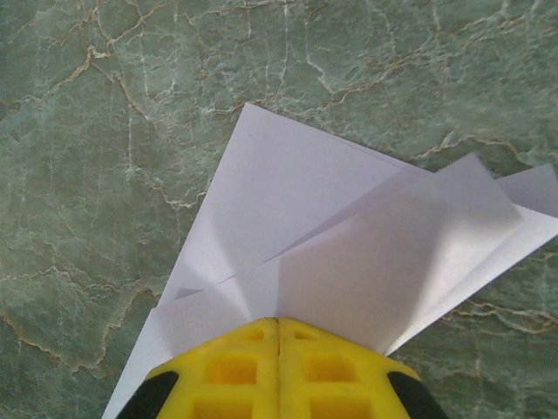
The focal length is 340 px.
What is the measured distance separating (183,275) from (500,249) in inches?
3.48

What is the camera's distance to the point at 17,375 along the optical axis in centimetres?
15.9

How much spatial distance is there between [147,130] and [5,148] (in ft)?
0.325

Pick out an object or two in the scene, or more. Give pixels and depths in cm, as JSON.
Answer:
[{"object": "green-grey marbled table", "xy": [87, 131], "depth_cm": 13.5}, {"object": "light purple folded-paper paper plane", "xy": [288, 218], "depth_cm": 9.4}]

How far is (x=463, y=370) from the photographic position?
0.242ft

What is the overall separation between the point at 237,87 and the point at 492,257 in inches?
3.14

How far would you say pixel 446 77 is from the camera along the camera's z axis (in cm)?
7.6

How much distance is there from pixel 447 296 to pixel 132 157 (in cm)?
10.9

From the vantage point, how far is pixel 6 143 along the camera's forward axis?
0.539 feet

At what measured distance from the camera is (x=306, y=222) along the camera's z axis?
91 mm

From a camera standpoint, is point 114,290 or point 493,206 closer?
point 493,206

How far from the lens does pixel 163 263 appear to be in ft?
0.379

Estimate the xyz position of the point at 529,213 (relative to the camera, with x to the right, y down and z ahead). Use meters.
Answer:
(0.050, 0.001, 0.069)

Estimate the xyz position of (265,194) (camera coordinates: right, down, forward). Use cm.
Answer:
(-0.5, -0.4, 9.7)

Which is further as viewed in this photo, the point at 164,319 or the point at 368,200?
the point at 164,319

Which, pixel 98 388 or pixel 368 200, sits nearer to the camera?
pixel 368 200

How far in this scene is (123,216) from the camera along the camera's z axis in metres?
0.125

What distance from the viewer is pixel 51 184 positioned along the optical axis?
0.480ft
